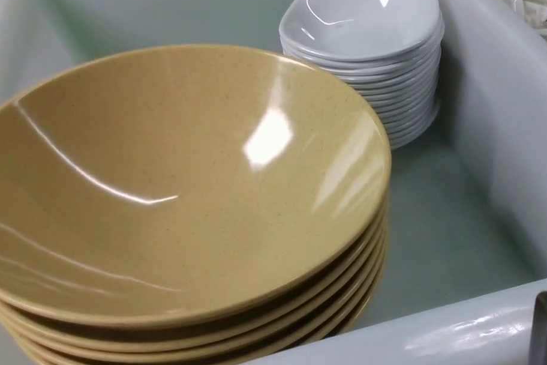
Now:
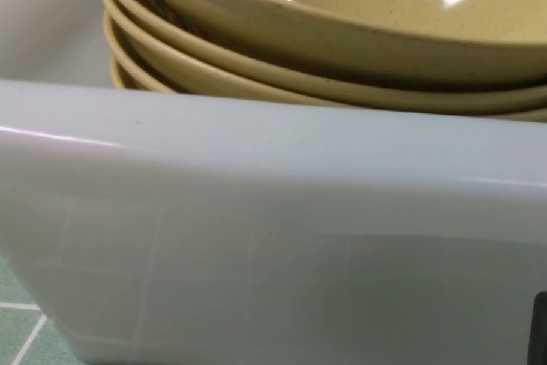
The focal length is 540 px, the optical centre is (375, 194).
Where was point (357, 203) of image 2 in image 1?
out of view
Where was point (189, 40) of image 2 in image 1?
[55, 339]
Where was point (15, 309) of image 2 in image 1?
out of view
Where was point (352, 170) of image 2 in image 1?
out of view
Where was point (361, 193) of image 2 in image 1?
out of view
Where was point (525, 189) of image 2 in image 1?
out of view
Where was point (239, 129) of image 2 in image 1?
out of view
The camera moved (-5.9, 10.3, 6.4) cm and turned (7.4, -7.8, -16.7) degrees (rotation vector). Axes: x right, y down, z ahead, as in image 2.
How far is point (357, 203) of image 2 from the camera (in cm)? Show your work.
Same point in image 1: out of view, so can't triangulate
Depth by eye: about 13.4 cm
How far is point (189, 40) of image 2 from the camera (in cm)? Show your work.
Same point in image 1: (55, 339)
Lens distortion: small
Corrected for the turn = (55, 339) rotated by (-7.4, 7.8, 16.7) degrees = (103, 317)
Shift in y = 317 - 40 = 277 px
Pixels from centre = 317 - 194 = 123 px
Depth = (focal length * move down - pixels from centre * move ahead) / shift = (540 * 10.3 - 123 * 6.4) / 277 = (5562 - 787.2) / 277 = 4774.8 / 277 = 17.2 cm
